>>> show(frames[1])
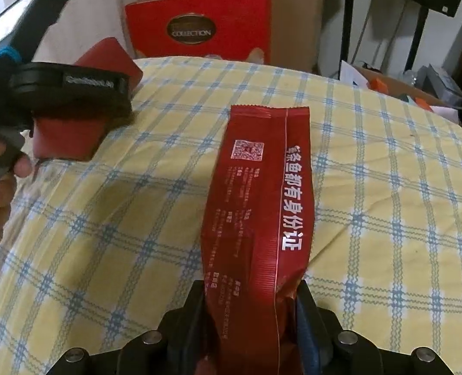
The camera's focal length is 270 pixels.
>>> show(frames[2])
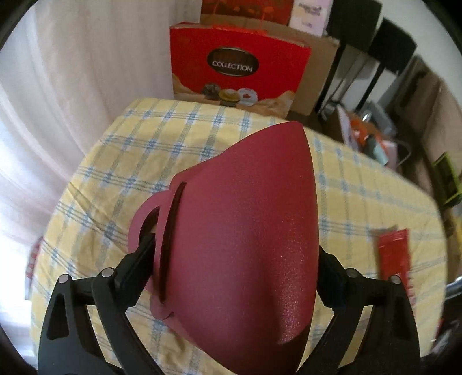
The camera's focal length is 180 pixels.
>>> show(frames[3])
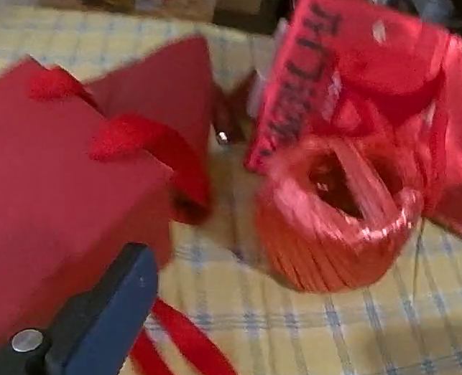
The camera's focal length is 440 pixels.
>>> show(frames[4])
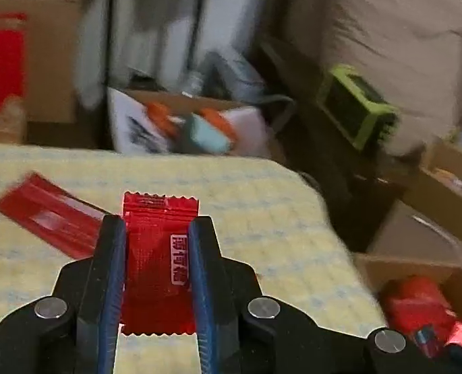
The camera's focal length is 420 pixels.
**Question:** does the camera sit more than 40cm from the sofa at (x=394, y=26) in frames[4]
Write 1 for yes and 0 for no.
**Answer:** 1

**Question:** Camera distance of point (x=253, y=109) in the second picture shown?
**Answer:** roughly 44.0cm

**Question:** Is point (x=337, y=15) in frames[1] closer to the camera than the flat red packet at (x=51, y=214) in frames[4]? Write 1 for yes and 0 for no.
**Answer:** 0

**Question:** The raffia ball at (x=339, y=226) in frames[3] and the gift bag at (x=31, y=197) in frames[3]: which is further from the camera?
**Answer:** the raffia ball

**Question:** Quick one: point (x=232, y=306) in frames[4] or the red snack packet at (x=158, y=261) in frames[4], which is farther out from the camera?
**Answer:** the red snack packet at (x=158, y=261) in frames[4]

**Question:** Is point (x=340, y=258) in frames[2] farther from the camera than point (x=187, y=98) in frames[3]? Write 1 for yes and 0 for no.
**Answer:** 0

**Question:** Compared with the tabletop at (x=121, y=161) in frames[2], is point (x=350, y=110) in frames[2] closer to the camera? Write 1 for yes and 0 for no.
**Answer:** 0

